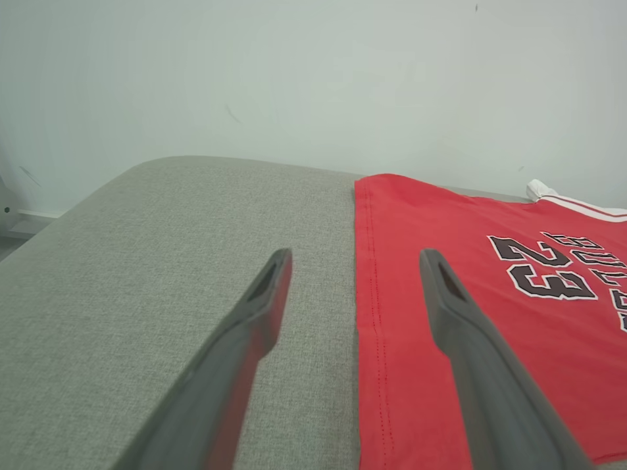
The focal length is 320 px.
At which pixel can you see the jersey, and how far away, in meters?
(589,353), 0.208 meters

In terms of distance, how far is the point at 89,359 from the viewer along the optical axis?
0.683 ft

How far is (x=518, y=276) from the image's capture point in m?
0.266

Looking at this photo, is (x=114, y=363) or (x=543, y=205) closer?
(x=114, y=363)

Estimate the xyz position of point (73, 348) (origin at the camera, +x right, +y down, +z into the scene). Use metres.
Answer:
(-0.150, 0.071, 0.214)

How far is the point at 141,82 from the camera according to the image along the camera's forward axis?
1.909ft

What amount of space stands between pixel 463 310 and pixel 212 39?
0.602 metres

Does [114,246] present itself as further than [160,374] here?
Yes

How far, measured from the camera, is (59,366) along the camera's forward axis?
205 mm

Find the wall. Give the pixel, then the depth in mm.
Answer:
(326, 77), 537 mm

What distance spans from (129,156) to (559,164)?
849 mm

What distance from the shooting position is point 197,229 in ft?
1.016

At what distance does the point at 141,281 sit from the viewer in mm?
257

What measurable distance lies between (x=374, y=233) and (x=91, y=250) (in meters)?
0.248

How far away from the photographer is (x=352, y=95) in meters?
0.548

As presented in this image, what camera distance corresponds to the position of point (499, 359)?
6.2 cm

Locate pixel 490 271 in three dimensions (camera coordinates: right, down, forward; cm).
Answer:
(15.7, 3.3, 26.9)

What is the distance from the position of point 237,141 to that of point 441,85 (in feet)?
1.263

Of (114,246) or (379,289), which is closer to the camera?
(379,289)
